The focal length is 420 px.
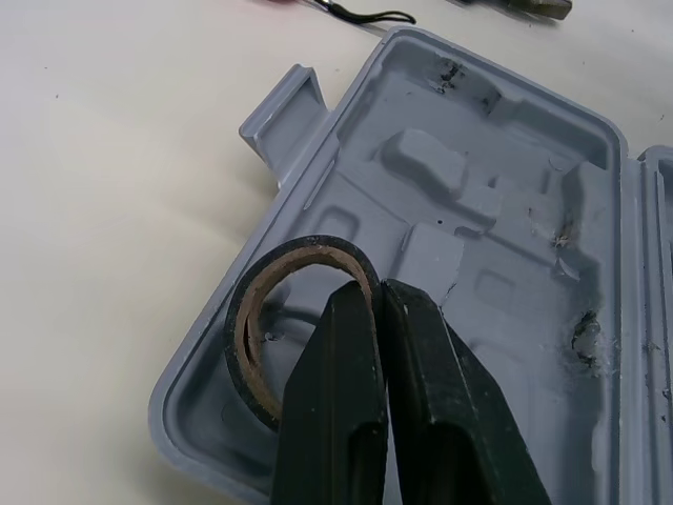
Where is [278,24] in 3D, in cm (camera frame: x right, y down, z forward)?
(-3.1, -11.6, 20.7)

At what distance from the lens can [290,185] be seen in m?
0.130

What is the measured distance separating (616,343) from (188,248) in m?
0.141

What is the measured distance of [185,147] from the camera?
15.6 cm

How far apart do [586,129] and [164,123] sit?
184 mm

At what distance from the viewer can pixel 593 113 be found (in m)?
0.189

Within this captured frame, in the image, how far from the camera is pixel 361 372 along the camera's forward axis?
0.064 metres

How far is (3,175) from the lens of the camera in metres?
0.135

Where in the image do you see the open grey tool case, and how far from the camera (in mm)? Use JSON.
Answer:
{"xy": [505, 210], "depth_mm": 165}

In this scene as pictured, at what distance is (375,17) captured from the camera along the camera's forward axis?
0.737ft

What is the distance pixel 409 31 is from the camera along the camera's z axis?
0.190 metres

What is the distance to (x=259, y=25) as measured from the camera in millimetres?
203

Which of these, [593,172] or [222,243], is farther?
[593,172]

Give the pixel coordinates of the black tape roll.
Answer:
(259, 322)

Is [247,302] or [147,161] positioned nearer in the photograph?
[247,302]

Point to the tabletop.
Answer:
(105, 157)

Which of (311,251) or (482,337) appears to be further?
(482,337)

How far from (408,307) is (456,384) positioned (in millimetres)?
19

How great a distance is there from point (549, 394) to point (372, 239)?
76 mm

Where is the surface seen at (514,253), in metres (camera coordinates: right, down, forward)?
(0.067, -0.001, 0.159)
